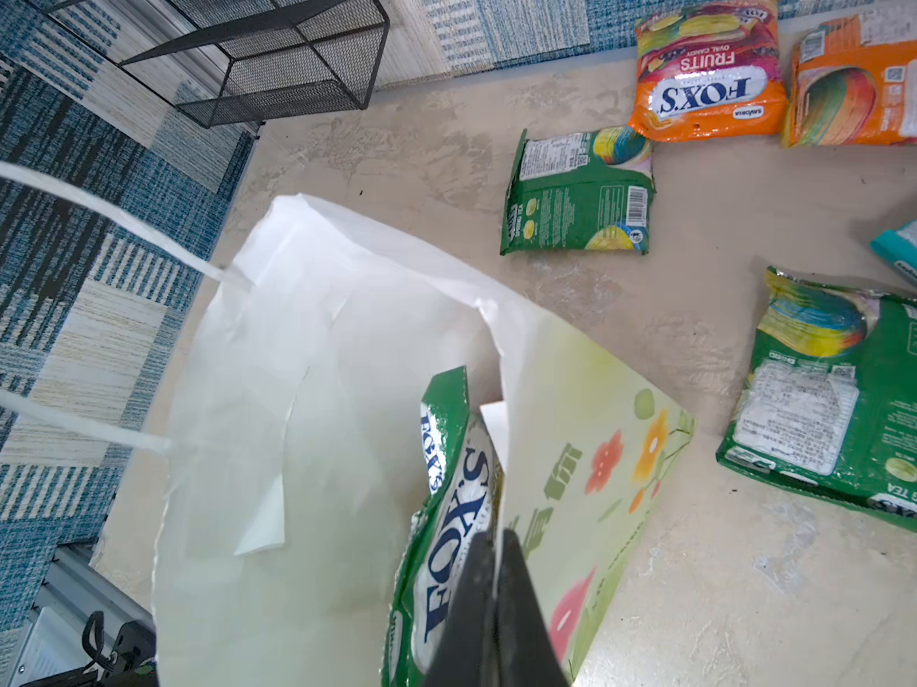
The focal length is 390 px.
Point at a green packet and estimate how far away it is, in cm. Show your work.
Pixel: (851, 421)
Opposite edges: (848, 507), (906, 298)
Size in pixels = sqrt((906 - 848)**2 + (507 - 298)**2) = 217 px
Physical size ~ 13.9 cm
Depth = focal length * physical size / size in pixels = 390 * 13.9 / 217 = 25.0 cm
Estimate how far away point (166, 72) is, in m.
0.628
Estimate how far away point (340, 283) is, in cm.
18.3
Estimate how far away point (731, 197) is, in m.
0.353
